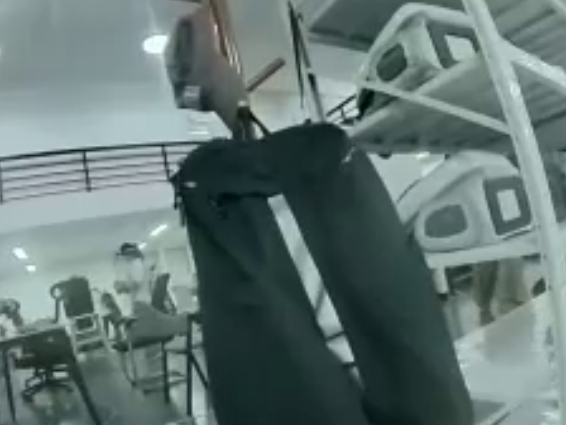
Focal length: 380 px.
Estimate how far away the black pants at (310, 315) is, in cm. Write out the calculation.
Actual size ≈ 27.0 cm
Edges: (204, 333), (434, 296)
Size in the image = √((434 − 204)² + (333 − 296)²) = 233 px
Distance = focal length × actual size / size in the image = 380 × 27.0 / 233 = 44.0 cm
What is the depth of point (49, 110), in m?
5.448
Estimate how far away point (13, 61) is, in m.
4.660
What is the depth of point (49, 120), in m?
5.423
